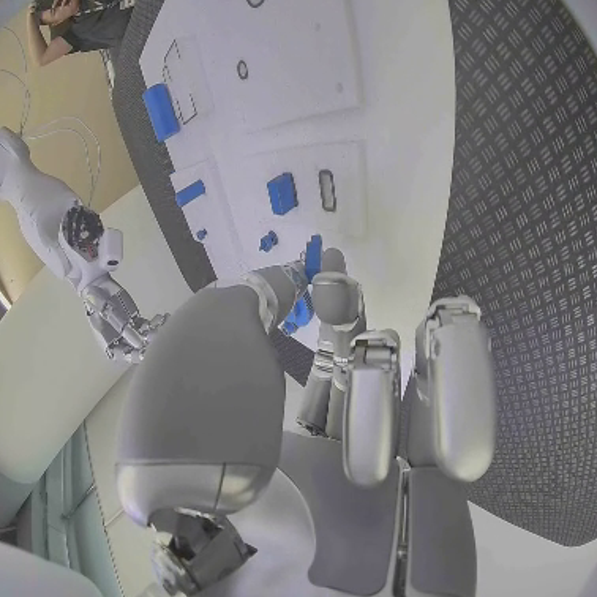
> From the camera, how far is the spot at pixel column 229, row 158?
19.7 centimetres
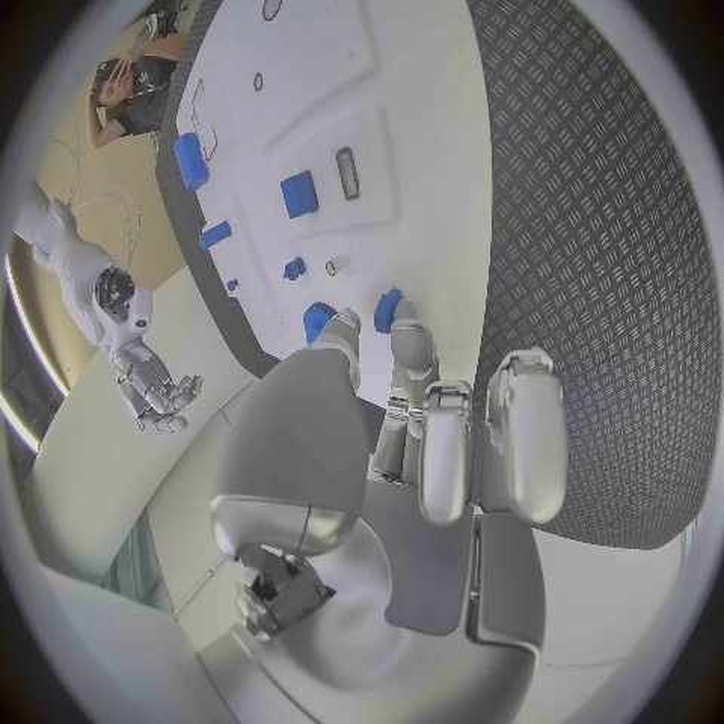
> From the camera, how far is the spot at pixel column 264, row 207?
15.4 centimetres
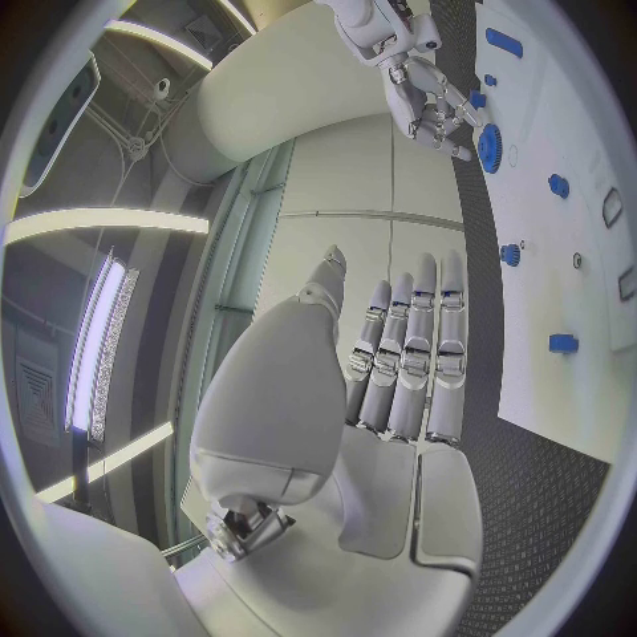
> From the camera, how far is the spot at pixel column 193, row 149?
109.1 centimetres
